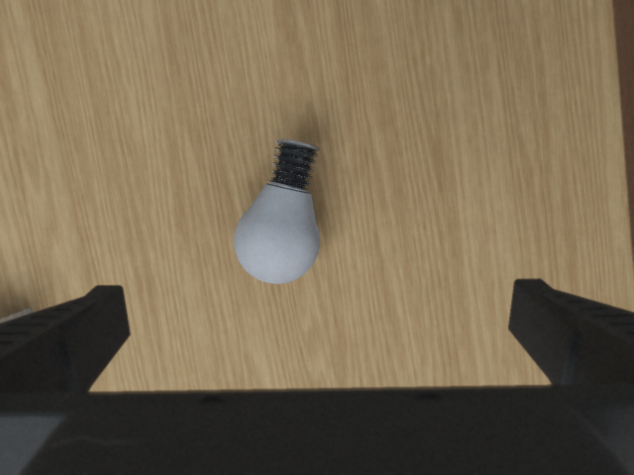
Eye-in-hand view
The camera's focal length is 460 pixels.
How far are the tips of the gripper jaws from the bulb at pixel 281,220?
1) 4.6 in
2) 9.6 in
1

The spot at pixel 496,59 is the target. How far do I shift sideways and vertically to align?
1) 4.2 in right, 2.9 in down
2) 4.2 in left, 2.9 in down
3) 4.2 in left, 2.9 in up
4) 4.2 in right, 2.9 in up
4

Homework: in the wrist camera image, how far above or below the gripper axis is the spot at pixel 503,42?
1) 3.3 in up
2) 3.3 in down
1

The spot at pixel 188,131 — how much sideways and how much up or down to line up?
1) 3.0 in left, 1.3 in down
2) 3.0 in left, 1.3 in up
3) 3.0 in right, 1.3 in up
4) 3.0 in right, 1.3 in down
2

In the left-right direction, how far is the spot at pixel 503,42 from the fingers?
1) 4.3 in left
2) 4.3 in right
2

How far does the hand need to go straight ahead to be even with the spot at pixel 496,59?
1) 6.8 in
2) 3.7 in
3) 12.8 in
1

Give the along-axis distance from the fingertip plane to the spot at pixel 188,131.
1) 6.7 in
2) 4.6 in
1

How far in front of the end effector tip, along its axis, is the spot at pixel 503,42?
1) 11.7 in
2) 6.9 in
2

